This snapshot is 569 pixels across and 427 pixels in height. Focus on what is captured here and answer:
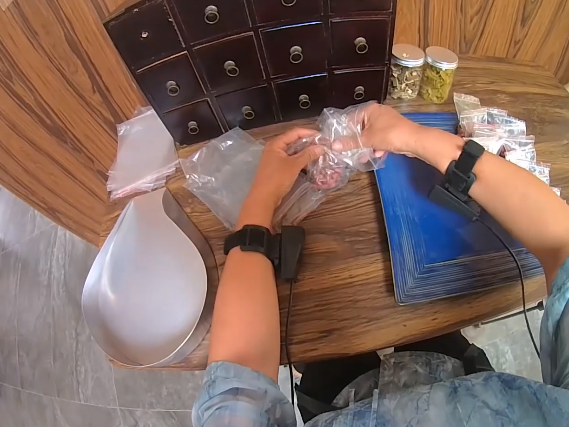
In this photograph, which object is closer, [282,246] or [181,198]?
[282,246]

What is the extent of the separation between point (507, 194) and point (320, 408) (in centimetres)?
43.1

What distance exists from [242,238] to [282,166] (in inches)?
4.30

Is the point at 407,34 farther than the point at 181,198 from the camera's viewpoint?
Yes

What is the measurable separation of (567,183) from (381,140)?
1.382 feet

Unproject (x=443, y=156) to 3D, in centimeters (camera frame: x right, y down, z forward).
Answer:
(17.9, -6.9, 28.6)

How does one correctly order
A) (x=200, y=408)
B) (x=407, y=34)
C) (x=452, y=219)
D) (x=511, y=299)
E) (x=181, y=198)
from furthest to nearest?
(x=407, y=34) > (x=181, y=198) > (x=452, y=219) > (x=511, y=299) > (x=200, y=408)

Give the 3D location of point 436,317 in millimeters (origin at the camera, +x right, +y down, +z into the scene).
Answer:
(200, 136, 322)

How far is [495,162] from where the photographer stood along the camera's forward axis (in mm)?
244

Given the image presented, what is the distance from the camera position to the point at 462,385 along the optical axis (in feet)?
0.727

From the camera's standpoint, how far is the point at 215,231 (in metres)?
0.441

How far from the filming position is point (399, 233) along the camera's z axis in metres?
0.360

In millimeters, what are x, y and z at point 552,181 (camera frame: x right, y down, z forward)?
(493, -73, 354)

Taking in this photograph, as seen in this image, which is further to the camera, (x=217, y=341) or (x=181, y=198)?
(x=181, y=198)

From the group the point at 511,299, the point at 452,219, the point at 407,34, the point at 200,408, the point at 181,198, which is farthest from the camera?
the point at 407,34

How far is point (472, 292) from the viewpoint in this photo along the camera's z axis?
0.319 m

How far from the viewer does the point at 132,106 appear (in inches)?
26.88

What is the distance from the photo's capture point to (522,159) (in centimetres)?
33.0

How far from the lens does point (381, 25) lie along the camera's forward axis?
1.111 feet

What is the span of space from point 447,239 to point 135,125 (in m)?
0.669

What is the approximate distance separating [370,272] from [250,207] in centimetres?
18.3

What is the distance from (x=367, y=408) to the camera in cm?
25.3

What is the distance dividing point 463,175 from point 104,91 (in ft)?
2.729
